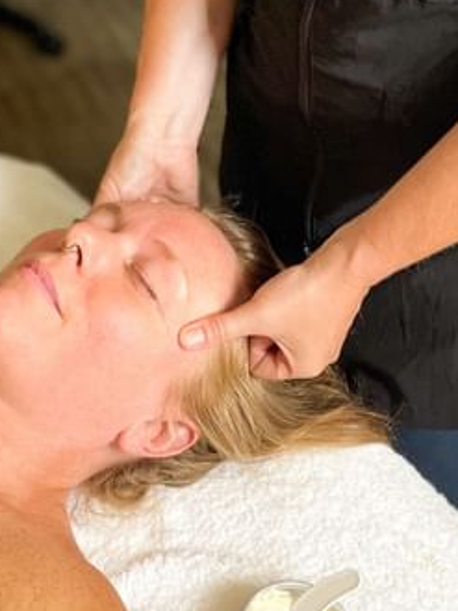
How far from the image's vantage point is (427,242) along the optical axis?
954mm

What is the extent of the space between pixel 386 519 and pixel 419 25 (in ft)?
1.82

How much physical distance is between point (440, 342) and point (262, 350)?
0.18 m

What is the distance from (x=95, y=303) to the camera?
113 cm

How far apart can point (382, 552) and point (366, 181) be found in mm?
407

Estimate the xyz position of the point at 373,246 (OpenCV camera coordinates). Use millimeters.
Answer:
(122, -51, 967)

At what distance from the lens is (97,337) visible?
1132 millimetres

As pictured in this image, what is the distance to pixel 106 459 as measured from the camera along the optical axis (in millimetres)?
1236

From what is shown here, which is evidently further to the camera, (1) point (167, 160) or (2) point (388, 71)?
(1) point (167, 160)

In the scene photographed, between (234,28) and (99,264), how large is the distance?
308 millimetres

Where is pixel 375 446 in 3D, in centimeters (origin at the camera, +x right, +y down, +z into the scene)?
(17, 16, 130)

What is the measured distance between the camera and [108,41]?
302 centimetres

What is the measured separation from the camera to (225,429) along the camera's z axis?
1.23 meters

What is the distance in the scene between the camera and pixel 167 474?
1288mm

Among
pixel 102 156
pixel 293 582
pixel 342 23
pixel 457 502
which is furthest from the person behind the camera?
pixel 102 156

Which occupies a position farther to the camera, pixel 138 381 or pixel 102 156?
pixel 102 156

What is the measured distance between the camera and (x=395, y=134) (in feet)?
3.42

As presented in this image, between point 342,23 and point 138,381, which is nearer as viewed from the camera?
point 342,23

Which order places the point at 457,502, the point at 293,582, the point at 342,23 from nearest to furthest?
the point at 342,23 → the point at 293,582 → the point at 457,502

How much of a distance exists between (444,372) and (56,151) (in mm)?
1683

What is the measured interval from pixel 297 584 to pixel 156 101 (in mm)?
544

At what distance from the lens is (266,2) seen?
109 cm

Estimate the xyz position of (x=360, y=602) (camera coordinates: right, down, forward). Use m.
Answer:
(0.14, 0.31, 1.19)
